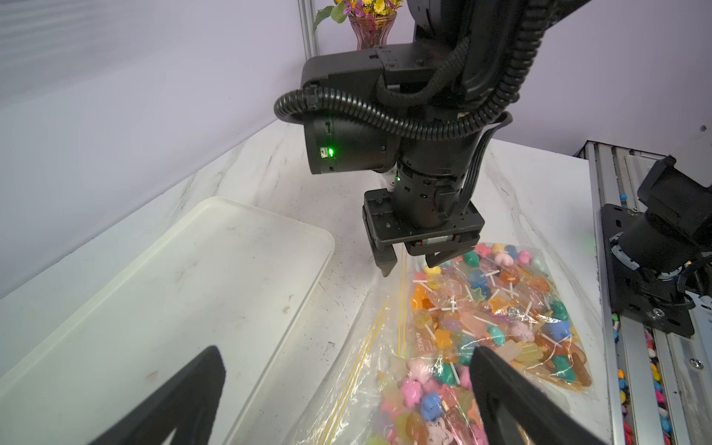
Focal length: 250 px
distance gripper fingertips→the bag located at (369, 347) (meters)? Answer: roughly 0.212 m
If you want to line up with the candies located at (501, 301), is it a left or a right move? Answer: right
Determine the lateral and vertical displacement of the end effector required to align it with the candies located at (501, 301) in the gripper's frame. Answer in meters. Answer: 0.192 m right / 0.141 m down
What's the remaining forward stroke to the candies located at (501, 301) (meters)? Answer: roughly 0.176 m
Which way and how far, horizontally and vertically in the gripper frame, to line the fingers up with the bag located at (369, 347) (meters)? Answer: 0.023 m right / 0.164 m down
